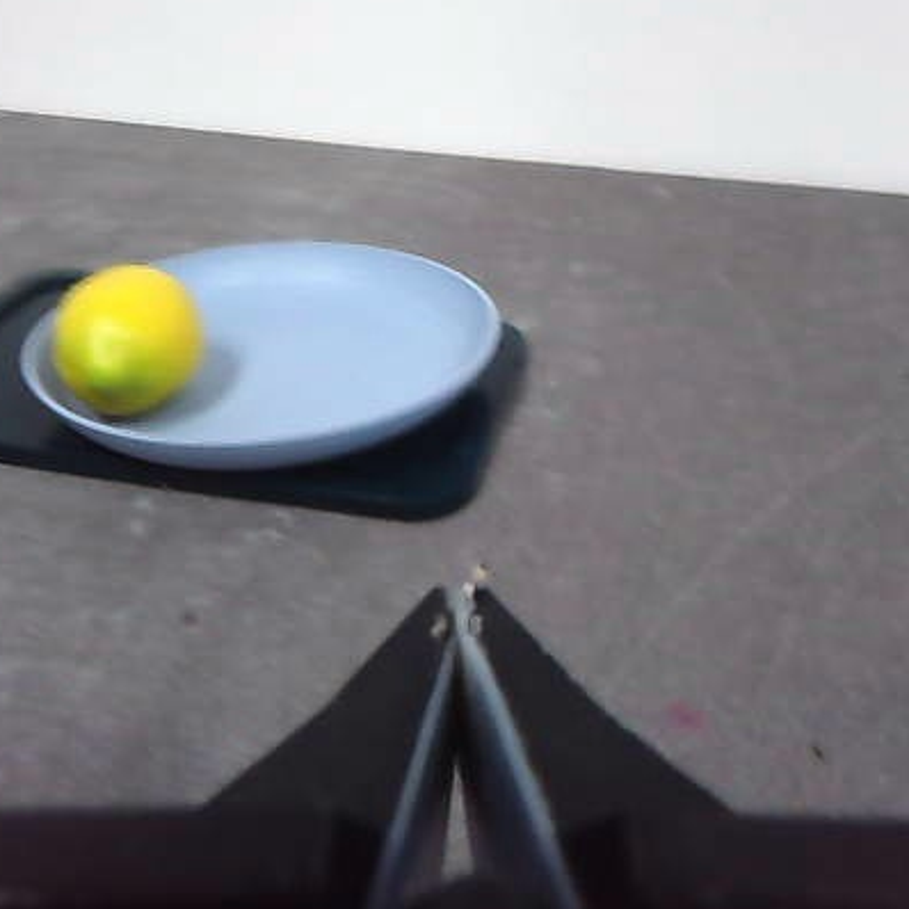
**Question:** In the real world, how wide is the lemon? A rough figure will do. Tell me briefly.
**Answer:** 58 millimeters, roughly.

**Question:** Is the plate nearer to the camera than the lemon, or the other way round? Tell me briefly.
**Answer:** the lemon

